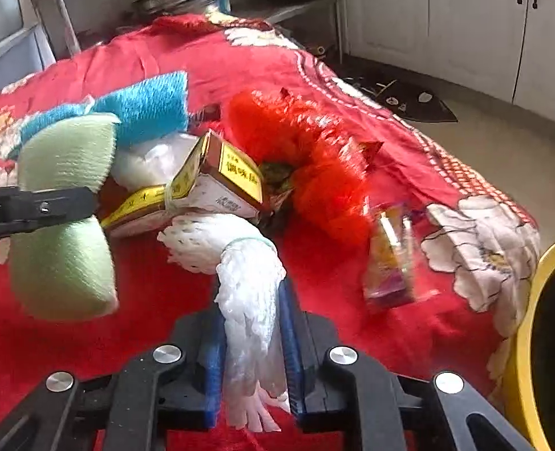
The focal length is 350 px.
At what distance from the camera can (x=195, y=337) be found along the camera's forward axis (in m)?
0.088

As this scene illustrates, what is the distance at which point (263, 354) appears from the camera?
102mm

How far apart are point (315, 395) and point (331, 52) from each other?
5.491 feet

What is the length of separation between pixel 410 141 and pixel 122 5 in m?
1.258

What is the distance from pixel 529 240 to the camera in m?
0.206

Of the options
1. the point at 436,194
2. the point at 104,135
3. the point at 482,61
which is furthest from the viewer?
the point at 482,61

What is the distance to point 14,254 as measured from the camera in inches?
6.72

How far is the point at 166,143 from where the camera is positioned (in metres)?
0.244

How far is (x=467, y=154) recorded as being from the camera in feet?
3.693

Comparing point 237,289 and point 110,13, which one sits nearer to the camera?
point 237,289

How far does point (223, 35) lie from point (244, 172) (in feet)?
1.458

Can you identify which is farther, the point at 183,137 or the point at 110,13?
the point at 110,13

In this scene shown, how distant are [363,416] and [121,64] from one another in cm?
61.0

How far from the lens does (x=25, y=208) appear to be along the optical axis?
0.124m

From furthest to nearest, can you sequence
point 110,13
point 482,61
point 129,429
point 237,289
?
point 482,61 → point 110,13 → point 237,289 → point 129,429

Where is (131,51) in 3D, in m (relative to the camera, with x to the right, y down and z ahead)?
(-0.262, -0.314, 0.536)

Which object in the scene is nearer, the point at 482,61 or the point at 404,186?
the point at 404,186

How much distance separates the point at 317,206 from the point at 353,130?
12.5 centimetres

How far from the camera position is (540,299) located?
24.3 cm

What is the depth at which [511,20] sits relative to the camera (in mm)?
915

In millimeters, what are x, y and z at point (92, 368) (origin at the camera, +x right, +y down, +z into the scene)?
(-106, 85, 171)

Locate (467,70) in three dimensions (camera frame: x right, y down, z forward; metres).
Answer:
(0.809, -0.628, 1.204)

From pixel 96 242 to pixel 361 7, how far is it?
1.589m
